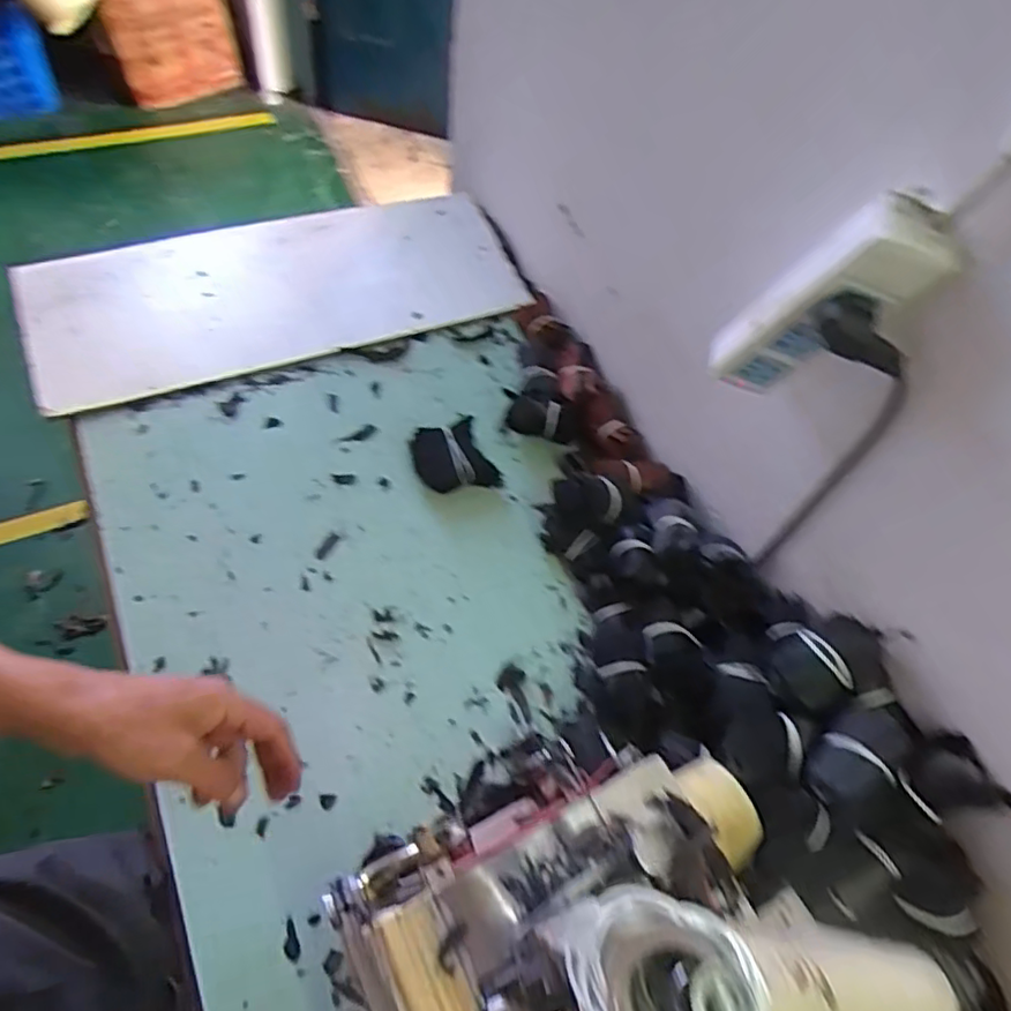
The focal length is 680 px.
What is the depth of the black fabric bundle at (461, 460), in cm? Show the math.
Opposite edges: (419, 478), (490, 461)
Physical size ≈ 7.7 cm
Size in the image = √((490 − 419)² + (478 − 461)²) = 73 px
Distance from the camera = focal length × physical size ÷ size in the image = 680 × 7.7 ÷ 73 = 71.7 cm
